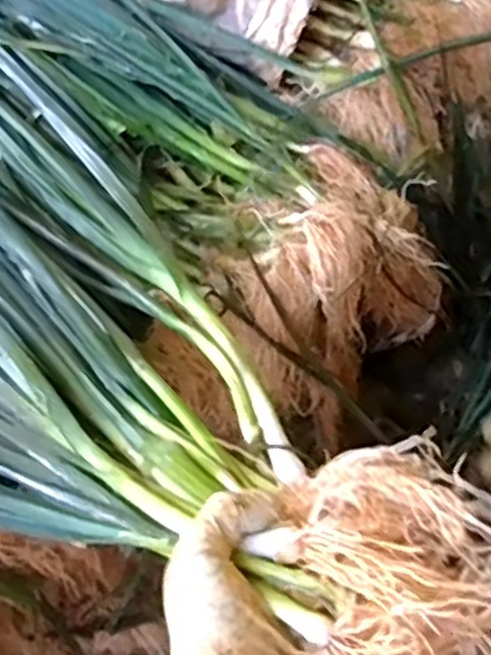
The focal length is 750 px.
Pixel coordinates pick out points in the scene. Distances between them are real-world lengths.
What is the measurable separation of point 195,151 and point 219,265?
11.6cm

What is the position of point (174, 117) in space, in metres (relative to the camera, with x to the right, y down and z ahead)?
(-0.061, -0.181, 0.642)

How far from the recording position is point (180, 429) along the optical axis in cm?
43.4

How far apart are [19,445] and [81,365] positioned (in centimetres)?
6.1

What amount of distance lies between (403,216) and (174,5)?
28.4 centimetres

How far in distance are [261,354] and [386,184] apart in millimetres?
174

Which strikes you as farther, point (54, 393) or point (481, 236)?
point (481, 236)

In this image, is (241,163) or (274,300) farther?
(241,163)

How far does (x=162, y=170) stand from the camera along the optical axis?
64.4cm

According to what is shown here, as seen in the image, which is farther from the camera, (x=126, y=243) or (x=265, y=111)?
(x=265, y=111)

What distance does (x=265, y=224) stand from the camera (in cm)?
57.7

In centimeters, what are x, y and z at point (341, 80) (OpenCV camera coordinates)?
(8.2, -21.0, 63.4)

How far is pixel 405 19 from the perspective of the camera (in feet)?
2.02

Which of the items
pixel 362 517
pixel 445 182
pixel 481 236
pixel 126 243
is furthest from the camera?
pixel 481 236

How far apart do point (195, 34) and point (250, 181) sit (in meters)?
0.16

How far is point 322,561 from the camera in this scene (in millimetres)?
350

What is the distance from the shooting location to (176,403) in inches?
17.35

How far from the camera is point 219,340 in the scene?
463 mm

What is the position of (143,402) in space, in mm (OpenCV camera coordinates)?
(-61, 44, 450)

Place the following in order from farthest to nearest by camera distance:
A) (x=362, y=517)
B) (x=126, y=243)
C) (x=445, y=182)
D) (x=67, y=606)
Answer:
(x=445, y=182), (x=67, y=606), (x=126, y=243), (x=362, y=517)

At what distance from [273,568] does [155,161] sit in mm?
392

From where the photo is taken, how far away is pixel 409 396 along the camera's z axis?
83.3 cm

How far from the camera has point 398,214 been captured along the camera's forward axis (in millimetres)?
611
